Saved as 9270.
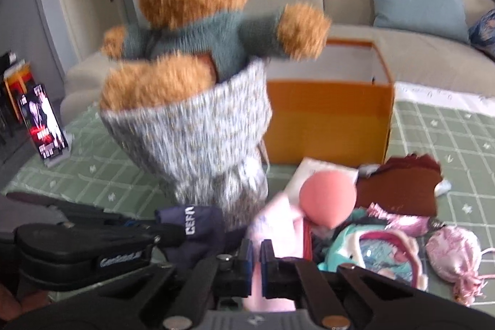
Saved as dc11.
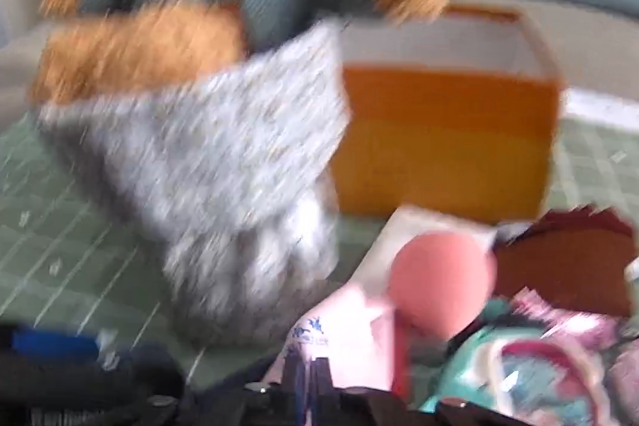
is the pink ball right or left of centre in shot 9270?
right
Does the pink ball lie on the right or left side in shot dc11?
right
